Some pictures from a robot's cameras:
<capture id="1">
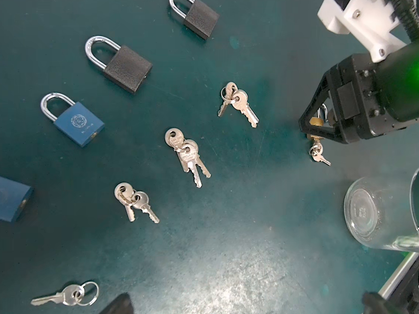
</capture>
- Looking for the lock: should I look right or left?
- Left
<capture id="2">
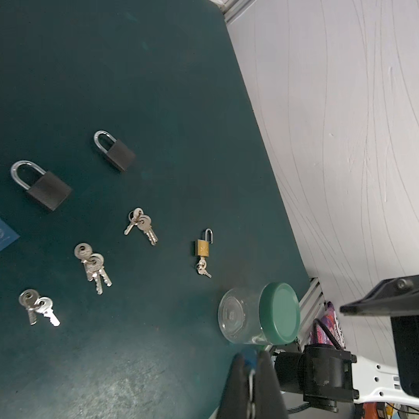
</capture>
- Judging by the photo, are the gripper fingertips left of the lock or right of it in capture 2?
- Right
